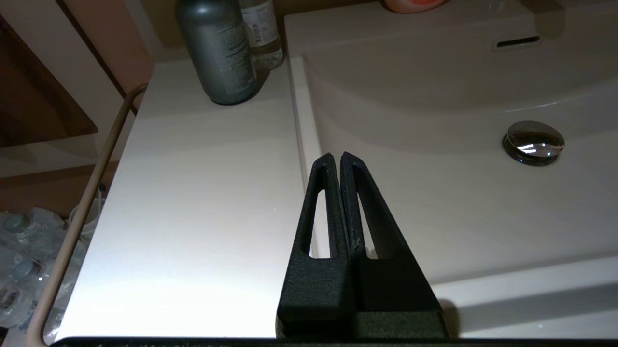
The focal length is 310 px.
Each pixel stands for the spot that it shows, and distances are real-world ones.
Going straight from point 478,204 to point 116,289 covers 0.40 m.
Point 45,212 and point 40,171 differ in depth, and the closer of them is point 40,171.
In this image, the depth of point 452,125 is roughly 0.47 m.
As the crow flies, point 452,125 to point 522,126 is 0.09 m.
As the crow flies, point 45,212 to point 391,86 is 0.92 m.
